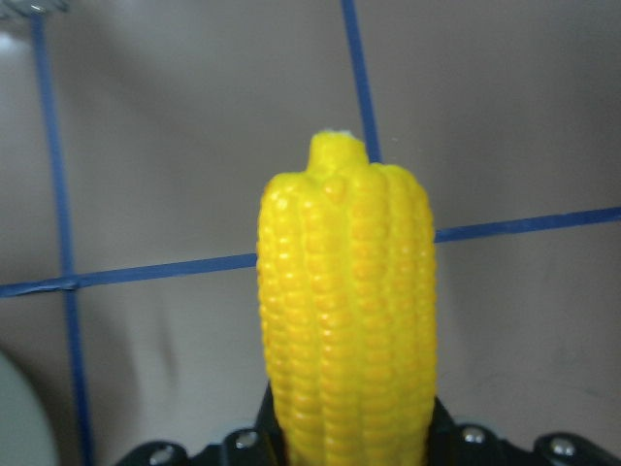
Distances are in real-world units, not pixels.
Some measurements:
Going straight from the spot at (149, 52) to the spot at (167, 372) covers 240 mm.
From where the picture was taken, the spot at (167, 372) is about 332 mm away.
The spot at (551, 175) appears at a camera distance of 322 mm.
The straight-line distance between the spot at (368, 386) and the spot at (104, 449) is 301 mm.
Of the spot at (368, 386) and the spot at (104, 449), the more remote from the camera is the spot at (104, 449).
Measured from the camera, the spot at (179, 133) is 339 mm away.
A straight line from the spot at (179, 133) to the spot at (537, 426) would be 334 mm long.
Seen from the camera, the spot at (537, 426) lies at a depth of 316 mm.
